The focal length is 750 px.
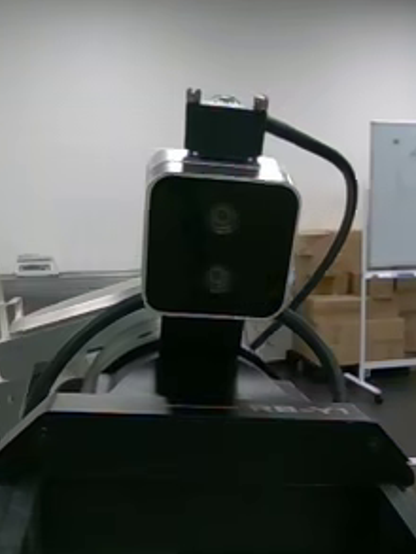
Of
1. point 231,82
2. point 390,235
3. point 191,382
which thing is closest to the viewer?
point 191,382

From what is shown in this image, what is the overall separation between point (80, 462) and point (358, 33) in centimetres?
557.8

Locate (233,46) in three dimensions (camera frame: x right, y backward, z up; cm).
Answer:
(17.8, -522.2, 151.0)

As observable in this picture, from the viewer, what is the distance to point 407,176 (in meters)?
4.778

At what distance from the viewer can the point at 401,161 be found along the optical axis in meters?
4.772

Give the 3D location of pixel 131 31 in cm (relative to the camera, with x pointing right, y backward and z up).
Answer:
(-48.3, -510.2, 155.5)

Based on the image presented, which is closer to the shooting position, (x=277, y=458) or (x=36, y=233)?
(x=277, y=458)

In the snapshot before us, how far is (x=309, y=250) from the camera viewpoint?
513.7cm

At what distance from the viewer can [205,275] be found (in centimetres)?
20.8

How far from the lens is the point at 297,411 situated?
7.93 inches

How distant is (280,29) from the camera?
5.291 m

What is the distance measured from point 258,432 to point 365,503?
38mm

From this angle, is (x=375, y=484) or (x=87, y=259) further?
(x=87, y=259)

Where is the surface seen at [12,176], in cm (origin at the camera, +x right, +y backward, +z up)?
(-123.4, -494.3, 61.5)

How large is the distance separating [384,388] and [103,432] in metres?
5.003

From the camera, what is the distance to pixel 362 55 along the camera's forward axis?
5386mm

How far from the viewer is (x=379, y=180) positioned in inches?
187.54

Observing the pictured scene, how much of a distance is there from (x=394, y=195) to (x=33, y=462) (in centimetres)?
477.9

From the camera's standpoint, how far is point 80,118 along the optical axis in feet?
16.475

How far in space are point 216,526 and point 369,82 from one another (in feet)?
18.037

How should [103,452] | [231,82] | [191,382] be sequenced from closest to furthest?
[103,452], [191,382], [231,82]

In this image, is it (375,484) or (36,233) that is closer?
(375,484)

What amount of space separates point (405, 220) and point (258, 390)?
474.7cm
